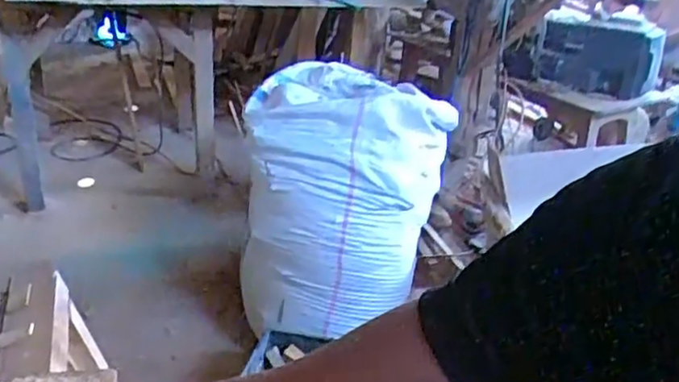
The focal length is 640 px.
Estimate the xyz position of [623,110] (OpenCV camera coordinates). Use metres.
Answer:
(0.910, -0.259, 2.050)

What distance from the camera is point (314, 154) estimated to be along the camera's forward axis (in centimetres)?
138.3

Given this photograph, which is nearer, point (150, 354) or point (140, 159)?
point (150, 354)

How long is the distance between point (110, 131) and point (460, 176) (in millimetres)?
1407

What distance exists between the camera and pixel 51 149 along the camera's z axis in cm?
235.5

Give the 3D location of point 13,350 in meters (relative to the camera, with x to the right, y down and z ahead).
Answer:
(-0.435, 0.214, 0.855)

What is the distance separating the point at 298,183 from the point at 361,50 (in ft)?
4.617

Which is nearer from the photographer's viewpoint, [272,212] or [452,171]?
[272,212]

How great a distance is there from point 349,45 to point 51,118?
1199 millimetres

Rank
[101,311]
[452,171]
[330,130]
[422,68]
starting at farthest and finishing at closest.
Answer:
[422,68]
[452,171]
[101,311]
[330,130]

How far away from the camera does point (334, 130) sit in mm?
1376

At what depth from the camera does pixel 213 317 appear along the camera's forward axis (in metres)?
1.807

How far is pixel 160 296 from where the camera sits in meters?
1.764

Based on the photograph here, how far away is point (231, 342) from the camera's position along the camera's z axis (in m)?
1.819

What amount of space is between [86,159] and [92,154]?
0.122 feet

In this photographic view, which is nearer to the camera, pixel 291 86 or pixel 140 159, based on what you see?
pixel 291 86

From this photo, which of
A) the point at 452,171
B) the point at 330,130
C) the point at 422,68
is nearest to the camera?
the point at 330,130

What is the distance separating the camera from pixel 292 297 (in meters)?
1.504

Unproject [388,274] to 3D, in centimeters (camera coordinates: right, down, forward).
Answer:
(11.6, 19.9, 152.4)

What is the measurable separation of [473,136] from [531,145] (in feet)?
1.696

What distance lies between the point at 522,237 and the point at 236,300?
1571 millimetres

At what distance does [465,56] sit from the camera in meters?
1.828

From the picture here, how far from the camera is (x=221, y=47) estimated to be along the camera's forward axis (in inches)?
109.82
